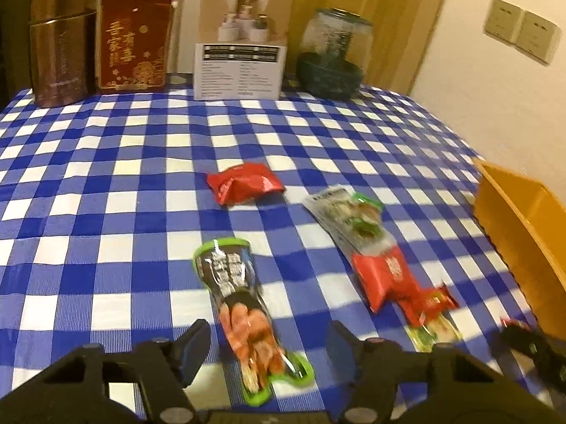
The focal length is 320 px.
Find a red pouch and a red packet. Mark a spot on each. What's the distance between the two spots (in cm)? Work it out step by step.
Red pouch: at (247, 181), depth ~ 27.6 cm
Red packet: at (135, 19), depth ~ 32.7 cm
Difference in the image plane ~ 31.2 cm
Depth difference = 32.7 - 27.6 = 5.1 cm
Total distance = sqrt(difference in the image plane**2 + depth difference**2) = sqrt(31.2**2 + 5.1**2) = 31.6 cm
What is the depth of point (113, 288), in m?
0.200
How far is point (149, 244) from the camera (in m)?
0.233
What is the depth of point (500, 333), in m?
0.225
